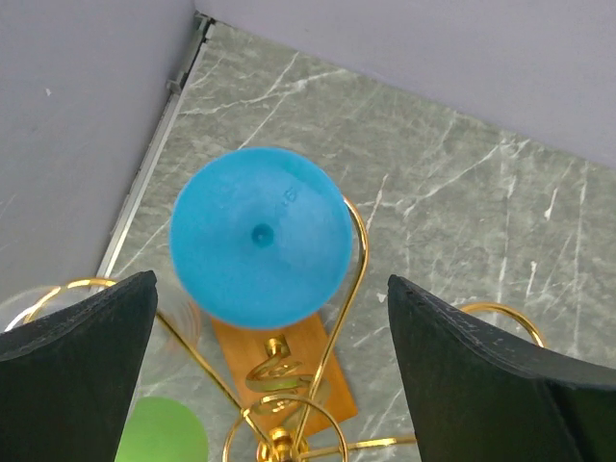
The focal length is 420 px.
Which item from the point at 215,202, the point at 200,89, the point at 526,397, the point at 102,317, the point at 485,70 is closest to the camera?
the point at 526,397

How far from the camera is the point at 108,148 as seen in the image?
44.8 centimetres

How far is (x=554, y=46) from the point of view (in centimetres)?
42.4

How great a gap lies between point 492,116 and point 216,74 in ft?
1.212

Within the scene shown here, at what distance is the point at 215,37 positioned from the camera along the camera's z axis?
1.794 ft

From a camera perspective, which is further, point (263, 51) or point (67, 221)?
point (263, 51)

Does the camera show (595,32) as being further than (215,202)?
Yes

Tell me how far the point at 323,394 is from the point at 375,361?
0.256ft

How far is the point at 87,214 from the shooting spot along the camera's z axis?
44.7 centimetres

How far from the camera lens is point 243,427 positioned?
484 mm

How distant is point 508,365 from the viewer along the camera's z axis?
0.242ft

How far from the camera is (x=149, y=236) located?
0.503 meters

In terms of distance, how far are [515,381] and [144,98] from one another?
521 mm

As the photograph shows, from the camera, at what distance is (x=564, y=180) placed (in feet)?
1.878

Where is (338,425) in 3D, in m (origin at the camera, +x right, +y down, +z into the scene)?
(0.034, 0.224, 0.477)

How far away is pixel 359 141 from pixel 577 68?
0.796 ft

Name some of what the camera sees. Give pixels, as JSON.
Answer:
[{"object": "blue wine glass", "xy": [261, 235]}]

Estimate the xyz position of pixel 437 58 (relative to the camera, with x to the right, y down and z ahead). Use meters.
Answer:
(0.151, -0.202, 0.493)
